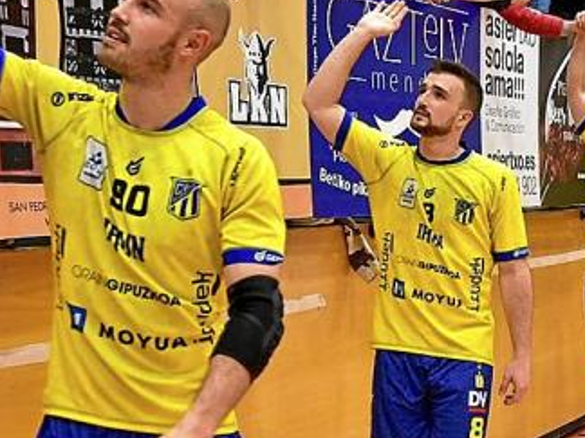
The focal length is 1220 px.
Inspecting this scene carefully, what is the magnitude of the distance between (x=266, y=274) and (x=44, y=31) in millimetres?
1672

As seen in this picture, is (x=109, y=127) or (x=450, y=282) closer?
(x=109, y=127)

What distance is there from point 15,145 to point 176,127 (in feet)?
3.66

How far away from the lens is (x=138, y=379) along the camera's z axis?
9.32 feet

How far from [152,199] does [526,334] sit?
2.20 meters

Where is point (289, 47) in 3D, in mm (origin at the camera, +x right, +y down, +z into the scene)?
(-9, -726, 5211)

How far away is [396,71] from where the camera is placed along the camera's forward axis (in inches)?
237

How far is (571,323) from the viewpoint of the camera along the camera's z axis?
8679 millimetres

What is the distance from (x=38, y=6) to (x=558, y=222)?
208 inches

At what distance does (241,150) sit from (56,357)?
0.66 m

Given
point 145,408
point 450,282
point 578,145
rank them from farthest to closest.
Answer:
point 578,145
point 450,282
point 145,408

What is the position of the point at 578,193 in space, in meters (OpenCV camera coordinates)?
(2.04, -0.18, 8.60)

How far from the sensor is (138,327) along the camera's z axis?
2.85 m

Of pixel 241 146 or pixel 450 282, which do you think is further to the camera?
pixel 450 282

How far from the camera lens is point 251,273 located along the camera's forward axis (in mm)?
2668

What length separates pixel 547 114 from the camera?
7.94m

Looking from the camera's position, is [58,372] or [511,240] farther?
[511,240]

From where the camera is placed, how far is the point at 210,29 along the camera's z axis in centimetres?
288

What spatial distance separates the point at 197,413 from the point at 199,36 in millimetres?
927

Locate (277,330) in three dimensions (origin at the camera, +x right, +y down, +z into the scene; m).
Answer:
(-0.03, 0.24, 2.61)

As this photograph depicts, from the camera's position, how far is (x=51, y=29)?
4.02 metres

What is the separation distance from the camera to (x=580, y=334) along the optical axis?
348 inches

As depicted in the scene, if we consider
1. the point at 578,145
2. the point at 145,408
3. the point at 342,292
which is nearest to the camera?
the point at 145,408
